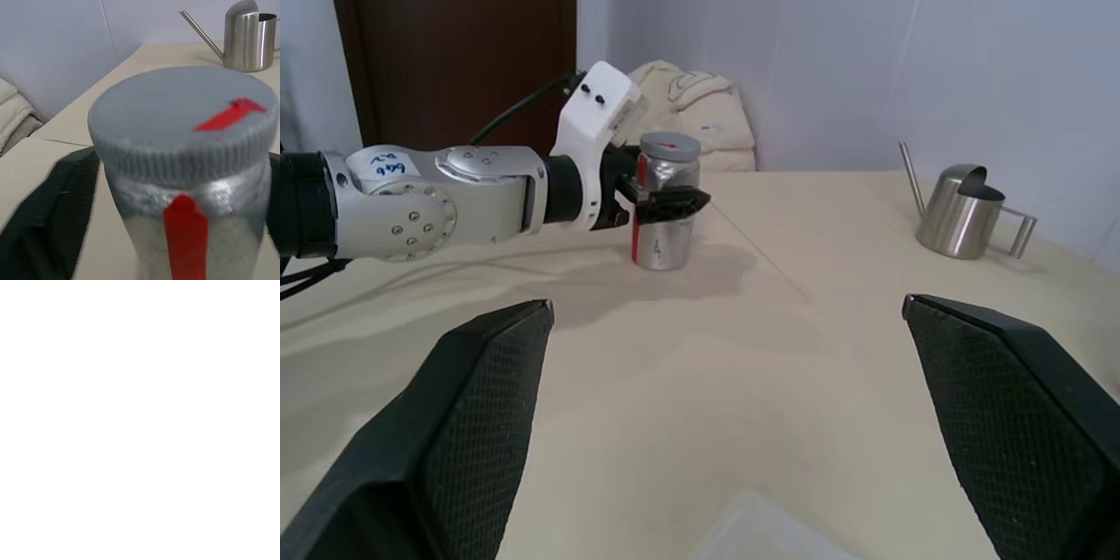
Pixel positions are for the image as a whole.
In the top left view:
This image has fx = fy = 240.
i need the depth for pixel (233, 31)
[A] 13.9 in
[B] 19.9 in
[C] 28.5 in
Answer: [A] 13.9 in
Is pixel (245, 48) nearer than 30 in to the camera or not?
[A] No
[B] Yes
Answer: [B] Yes
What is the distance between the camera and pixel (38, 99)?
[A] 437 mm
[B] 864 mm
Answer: [B] 864 mm
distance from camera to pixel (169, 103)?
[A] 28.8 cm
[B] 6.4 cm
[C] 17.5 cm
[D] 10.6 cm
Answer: [B] 6.4 cm
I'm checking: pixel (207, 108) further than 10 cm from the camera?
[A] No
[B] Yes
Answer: [A] No
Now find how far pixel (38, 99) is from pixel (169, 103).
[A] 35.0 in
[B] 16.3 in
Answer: [A] 35.0 in
